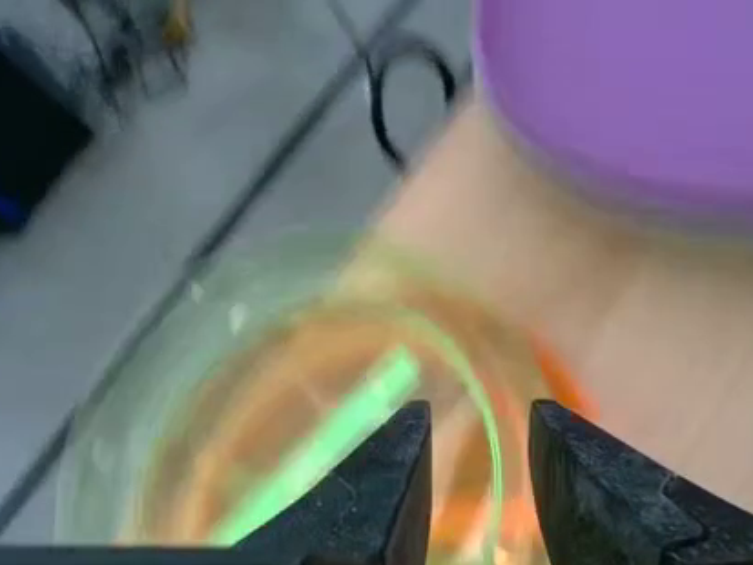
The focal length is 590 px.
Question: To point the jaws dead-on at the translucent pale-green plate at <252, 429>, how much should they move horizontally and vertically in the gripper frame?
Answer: 69 mm to the left and 41 mm down

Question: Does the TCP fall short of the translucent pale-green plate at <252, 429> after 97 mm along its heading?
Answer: no

